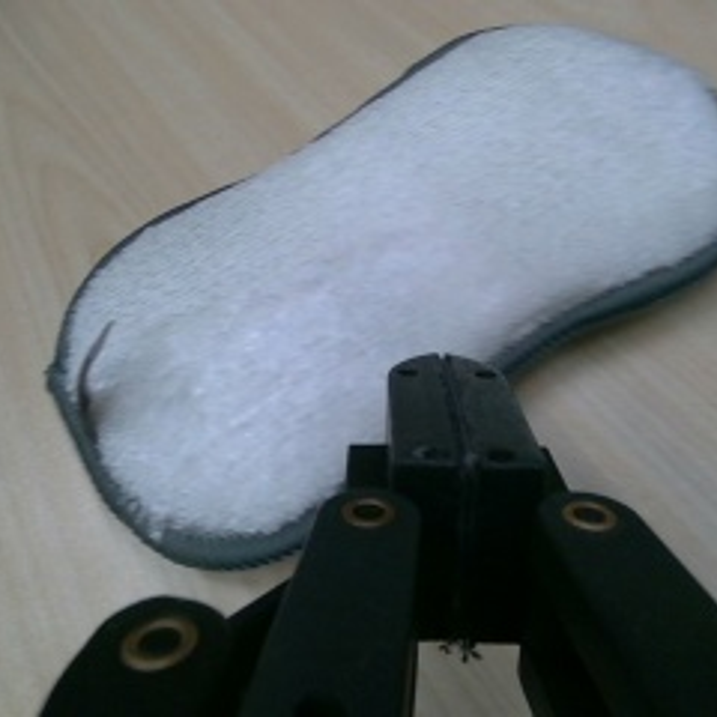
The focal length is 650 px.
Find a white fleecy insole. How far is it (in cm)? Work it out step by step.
Pixel: (527, 192)
Edges: (94, 470), (690, 71)
Size in the image = sqrt((690 - 94)**2 + (470 - 71)**2) = 717 px
True size ~ 16.6 cm
Distance from the camera = focal length * true size / size in the image = 650 * 16.6 / 717 = 15.0 cm
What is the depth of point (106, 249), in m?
0.181
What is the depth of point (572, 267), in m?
0.139
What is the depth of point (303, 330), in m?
0.141
